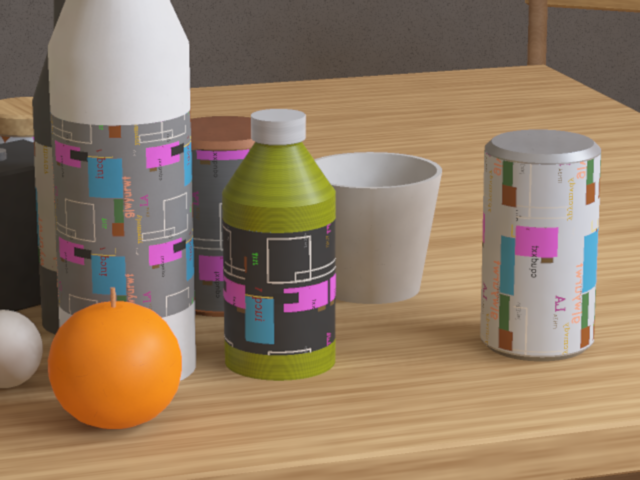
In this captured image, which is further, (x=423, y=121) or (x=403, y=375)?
(x=423, y=121)

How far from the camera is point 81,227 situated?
109.4cm

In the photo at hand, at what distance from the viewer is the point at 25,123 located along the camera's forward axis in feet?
4.335

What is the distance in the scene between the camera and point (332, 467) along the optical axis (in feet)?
3.365

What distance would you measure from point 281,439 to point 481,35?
3.667 metres

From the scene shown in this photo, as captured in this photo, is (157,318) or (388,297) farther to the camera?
(388,297)

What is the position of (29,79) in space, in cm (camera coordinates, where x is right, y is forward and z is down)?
(-60.6, 423.2, -33.5)

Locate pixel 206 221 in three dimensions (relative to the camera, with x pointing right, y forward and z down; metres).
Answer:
(-0.068, 1.214, -0.011)

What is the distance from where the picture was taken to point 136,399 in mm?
1034

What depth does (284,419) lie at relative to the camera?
1.075 metres

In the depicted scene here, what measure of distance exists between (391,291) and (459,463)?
0.227 m

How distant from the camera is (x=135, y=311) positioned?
3.445 ft

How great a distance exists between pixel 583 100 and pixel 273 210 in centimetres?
74.9

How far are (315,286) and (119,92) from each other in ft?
0.511

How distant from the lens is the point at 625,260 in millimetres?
1342

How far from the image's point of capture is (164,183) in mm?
1091

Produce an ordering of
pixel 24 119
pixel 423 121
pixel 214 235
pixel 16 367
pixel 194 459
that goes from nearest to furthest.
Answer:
1. pixel 194 459
2. pixel 16 367
3. pixel 214 235
4. pixel 24 119
5. pixel 423 121
